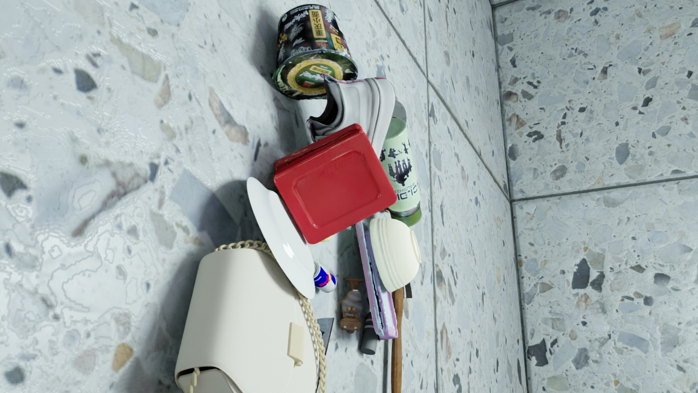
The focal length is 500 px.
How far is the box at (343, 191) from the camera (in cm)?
76.3
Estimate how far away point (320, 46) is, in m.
0.77
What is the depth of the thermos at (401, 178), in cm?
99.7
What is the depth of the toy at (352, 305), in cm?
90.9
